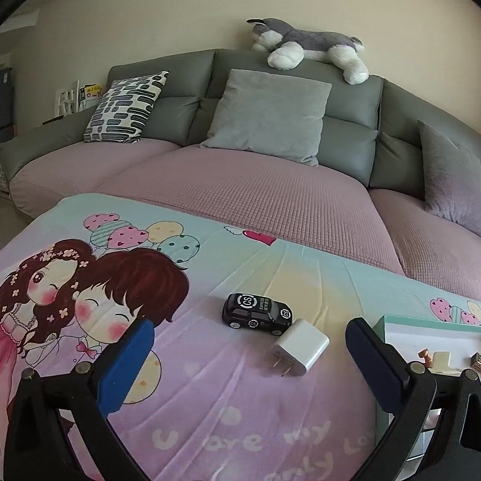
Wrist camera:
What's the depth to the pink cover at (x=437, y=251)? About 40.9 centimeters
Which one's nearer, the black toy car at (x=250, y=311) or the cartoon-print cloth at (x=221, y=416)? The cartoon-print cloth
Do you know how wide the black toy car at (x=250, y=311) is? About 3.4 centimeters
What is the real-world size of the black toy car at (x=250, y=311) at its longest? About 7.2 centimeters
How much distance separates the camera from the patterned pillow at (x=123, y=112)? About 73.2 centimeters
